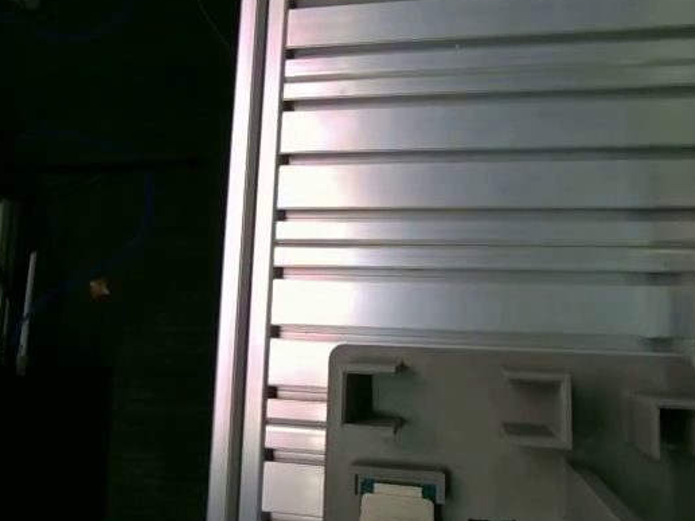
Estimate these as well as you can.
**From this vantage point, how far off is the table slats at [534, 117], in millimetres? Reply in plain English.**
The estimated depth of the table slats at [534, 117] from the camera is 335 mm.

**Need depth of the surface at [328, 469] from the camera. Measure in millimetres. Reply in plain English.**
The z-distance from the camera to the surface at [328, 469] is 333 mm.

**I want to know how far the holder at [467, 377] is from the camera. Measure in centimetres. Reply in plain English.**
Seen from the camera, the holder at [467, 377] lies at a depth of 32.9 cm.

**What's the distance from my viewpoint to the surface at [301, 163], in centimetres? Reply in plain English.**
From the lens, the surface at [301, 163] is about 34.8 cm away.

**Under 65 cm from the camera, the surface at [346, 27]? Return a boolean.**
True

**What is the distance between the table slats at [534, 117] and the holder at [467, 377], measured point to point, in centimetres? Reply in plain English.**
The real-world distance between the table slats at [534, 117] and the holder at [467, 377] is approximately 17.1 cm.

